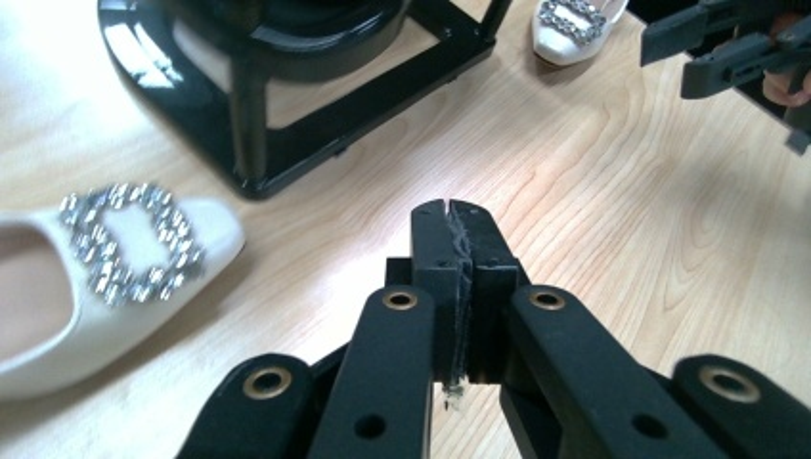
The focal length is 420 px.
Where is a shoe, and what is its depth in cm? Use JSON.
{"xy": [111, 259], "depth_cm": 16.0}
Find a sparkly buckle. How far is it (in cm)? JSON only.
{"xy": [584, 35], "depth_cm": 36.2}
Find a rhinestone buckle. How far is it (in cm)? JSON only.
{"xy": [123, 285], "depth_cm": 15.7}
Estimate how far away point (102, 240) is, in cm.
16.2
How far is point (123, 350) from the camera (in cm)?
17.1
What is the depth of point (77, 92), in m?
0.241
